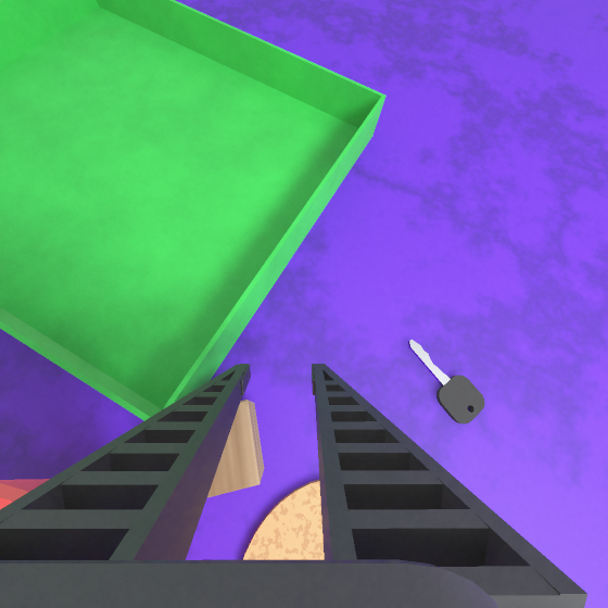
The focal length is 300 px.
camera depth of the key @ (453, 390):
18 cm.
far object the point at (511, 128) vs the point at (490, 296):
The point at (511, 128).
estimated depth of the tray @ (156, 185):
21 cm.
